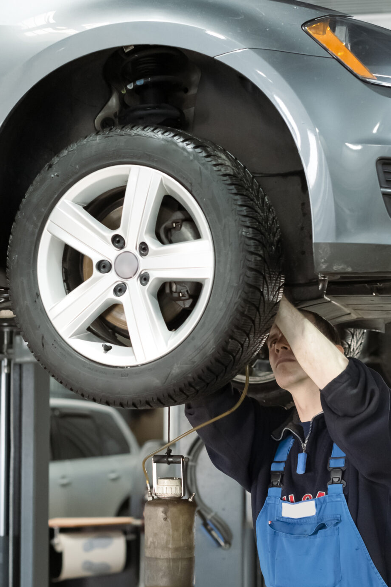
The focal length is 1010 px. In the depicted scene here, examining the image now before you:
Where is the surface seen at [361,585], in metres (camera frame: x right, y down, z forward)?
(0.40, 0.70, 2.48)

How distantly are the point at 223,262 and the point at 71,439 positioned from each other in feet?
21.0

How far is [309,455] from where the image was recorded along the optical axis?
2.64 metres

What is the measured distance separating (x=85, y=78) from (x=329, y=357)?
2.81 ft

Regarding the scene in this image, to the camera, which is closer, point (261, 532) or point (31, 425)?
point (261, 532)

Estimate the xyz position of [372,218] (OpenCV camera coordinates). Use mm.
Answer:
(343, -144, 1933)

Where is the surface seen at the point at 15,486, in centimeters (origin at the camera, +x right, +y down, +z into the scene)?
(-61, 66, 354)

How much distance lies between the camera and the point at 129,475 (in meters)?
8.39

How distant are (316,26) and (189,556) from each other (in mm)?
1266

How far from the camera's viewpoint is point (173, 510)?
7.83 ft

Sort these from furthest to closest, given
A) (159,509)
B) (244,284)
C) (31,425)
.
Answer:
(31,425) → (159,509) → (244,284)

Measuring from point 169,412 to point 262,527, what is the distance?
1.37 ft

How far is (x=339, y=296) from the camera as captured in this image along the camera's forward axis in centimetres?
223

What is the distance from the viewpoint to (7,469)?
3.54m

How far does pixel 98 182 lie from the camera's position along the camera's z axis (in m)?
2.02

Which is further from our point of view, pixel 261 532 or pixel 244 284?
pixel 261 532

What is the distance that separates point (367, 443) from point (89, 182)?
2.86 feet

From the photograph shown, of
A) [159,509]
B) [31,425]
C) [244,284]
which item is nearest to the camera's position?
[244,284]

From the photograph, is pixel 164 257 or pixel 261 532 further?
pixel 261 532

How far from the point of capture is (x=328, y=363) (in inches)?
89.0

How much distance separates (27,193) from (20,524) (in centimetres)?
172

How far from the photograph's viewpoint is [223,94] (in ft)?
7.45

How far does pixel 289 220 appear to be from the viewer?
218 centimetres
